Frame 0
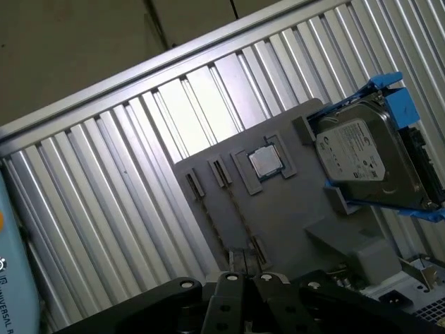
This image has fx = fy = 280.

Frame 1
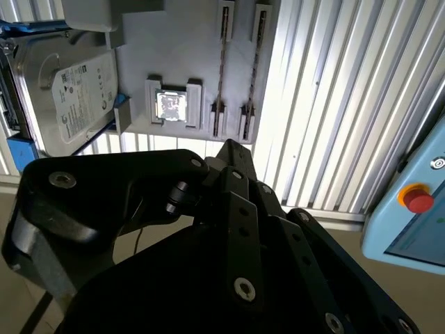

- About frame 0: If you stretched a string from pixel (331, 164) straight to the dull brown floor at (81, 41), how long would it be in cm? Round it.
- 86 centimeters
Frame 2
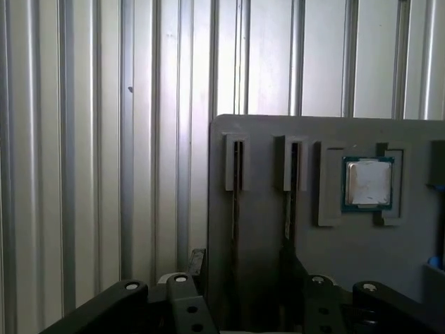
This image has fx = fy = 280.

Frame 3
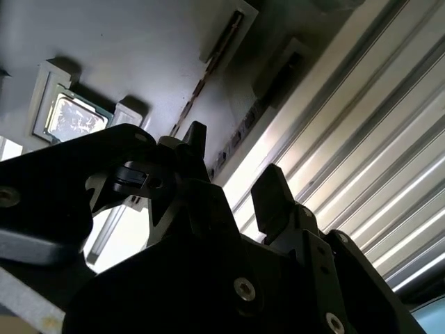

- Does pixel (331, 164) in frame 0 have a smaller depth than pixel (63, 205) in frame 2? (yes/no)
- No
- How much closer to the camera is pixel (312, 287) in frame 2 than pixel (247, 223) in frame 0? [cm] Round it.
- 24 centimeters
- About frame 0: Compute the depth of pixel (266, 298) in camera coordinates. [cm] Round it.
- 10 centimeters
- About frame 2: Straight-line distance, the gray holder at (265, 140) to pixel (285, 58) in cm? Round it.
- 6 centimeters
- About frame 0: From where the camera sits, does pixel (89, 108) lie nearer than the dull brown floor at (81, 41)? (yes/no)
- Yes
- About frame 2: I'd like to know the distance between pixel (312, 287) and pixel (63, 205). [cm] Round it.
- 17 centimeters
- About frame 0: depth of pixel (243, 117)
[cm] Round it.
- 35 centimeters
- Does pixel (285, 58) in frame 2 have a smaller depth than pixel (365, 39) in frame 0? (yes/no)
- Yes
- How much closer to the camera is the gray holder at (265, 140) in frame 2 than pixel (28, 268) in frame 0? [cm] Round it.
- 12 centimeters
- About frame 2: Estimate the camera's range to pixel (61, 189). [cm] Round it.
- 19 centimeters
